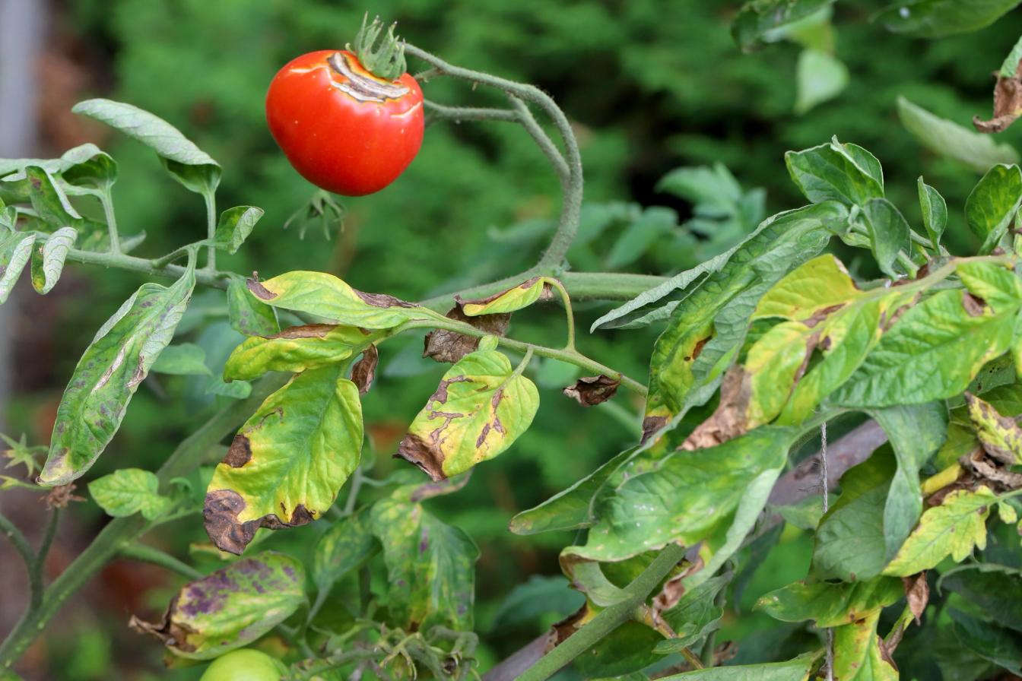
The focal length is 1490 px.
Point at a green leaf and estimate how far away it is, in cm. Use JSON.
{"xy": [731, 298], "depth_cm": 49.1}
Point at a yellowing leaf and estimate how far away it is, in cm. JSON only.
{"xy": [336, 300], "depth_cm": 49.5}
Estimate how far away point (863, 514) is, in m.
0.485
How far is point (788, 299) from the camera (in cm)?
46.4
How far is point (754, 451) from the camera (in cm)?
45.4
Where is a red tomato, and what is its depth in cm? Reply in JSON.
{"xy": [344, 121], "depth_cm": 62.8}
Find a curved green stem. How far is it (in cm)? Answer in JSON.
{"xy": [562, 128], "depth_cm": 61.3}
